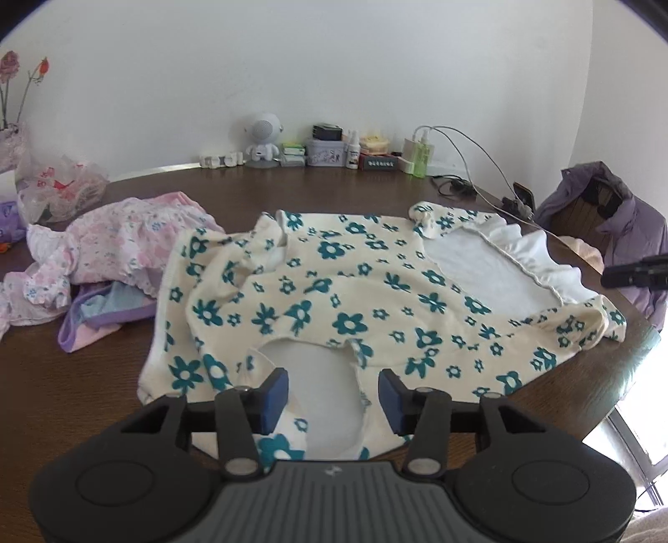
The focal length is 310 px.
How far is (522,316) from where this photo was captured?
313mm

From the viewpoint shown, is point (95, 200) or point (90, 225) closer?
point (90, 225)

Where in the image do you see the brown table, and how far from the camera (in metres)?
[334,196], 0.533 metres

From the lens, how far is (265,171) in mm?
629

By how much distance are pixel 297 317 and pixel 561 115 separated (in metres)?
1.352

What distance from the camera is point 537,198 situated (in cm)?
107.3

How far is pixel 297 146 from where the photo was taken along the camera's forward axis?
2.219 ft

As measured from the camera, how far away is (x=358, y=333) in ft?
0.867

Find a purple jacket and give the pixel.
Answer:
(618, 225)

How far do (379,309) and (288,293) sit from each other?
0.086 meters

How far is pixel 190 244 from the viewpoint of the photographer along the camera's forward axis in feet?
0.885

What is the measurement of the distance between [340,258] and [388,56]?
0.658m

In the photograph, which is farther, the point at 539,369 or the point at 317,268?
the point at 317,268

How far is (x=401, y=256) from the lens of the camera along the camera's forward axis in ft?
1.219

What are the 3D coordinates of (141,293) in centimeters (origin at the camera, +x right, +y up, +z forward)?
(-18.1, 0.9, 25.1)

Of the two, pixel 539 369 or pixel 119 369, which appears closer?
pixel 119 369

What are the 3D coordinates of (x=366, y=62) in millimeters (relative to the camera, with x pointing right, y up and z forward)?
(82, 609, 609)

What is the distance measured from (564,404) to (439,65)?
87.6 cm

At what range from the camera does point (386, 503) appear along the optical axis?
49 mm
